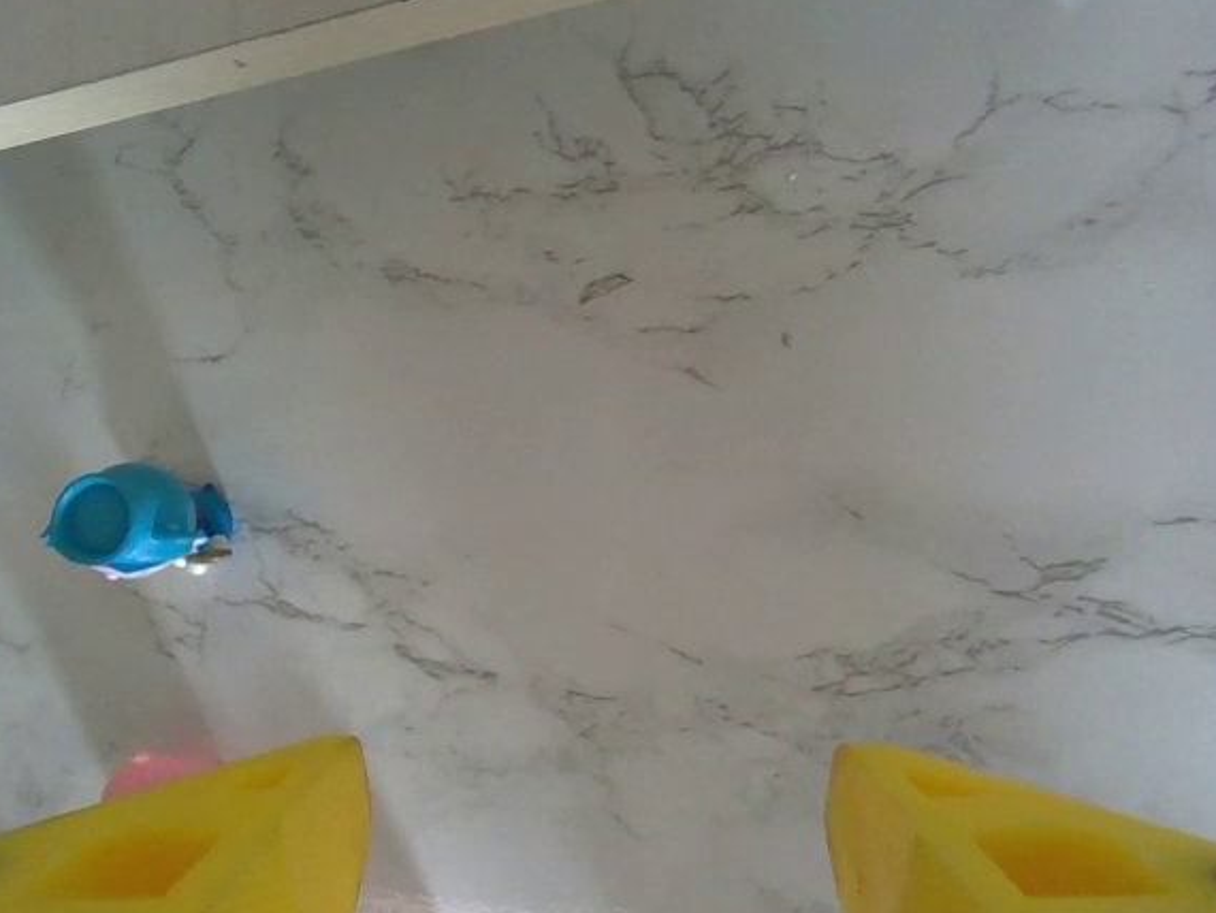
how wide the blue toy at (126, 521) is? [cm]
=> about 2.7 centimetres
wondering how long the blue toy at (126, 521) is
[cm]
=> about 4.5 centimetres
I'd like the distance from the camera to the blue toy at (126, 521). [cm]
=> about 19.8 centimetres
